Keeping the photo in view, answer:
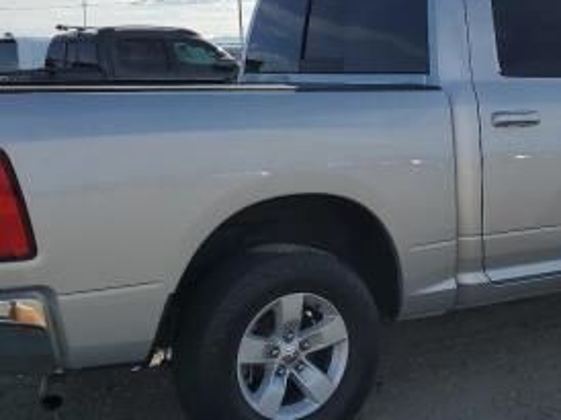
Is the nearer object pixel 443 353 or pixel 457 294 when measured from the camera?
pixel 457 294

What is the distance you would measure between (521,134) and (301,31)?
1381 millimetres

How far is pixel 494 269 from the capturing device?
14.7 feet

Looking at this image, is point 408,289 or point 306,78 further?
point 306,78

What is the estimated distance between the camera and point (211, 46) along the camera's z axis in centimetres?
1458

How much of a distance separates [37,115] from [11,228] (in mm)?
373

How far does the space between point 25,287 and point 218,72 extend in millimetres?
10923

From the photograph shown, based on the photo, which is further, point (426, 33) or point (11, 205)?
point (426, 33)

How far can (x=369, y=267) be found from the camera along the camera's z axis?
4.40m

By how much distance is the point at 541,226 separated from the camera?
4521 mm

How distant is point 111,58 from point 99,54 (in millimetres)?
172

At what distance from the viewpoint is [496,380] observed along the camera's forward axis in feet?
15.8

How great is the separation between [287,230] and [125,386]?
1.31 meters

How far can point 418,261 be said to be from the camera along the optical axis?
4264 millimetres

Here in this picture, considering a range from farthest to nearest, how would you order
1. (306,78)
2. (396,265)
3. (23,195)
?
(306,78)
(396,265)
(23,195)

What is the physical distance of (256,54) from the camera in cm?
559

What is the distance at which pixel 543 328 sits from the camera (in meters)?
5.60

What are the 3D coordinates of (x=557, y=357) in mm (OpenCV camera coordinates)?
(1420, 756, 5099)

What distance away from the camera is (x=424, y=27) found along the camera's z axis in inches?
176

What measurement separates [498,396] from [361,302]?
1050 mm

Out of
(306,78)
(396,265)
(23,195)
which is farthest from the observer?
(306,78)

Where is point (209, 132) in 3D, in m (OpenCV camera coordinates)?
(-0.24, -0.27, 3.66)

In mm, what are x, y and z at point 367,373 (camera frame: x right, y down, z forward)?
(352, 660, 4087)
